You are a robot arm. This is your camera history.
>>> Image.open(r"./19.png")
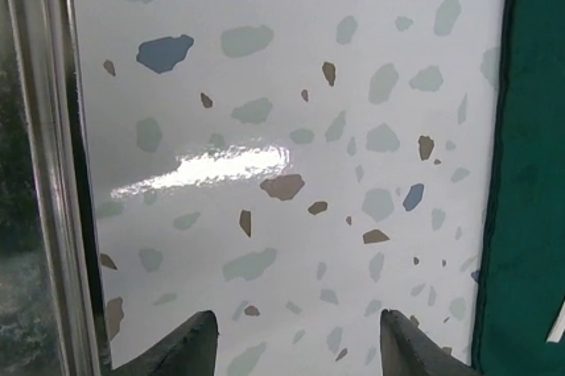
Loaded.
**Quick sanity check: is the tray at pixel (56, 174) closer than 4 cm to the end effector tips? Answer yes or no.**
no

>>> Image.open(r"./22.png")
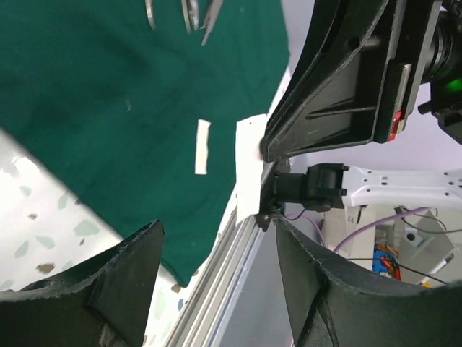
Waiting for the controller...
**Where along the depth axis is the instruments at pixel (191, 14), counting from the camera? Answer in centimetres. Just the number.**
33.8

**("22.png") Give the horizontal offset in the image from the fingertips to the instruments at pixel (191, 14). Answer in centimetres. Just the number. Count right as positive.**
-4.3

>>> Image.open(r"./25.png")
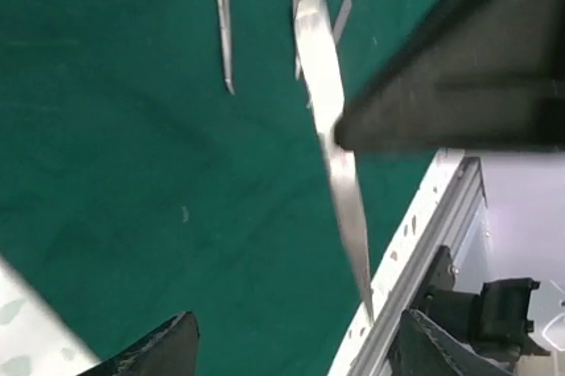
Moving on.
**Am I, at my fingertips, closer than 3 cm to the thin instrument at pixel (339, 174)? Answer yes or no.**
no

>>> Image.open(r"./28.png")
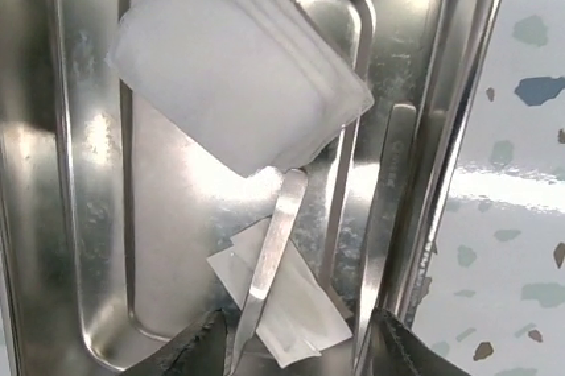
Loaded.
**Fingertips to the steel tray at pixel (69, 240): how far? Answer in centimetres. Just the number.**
13.9

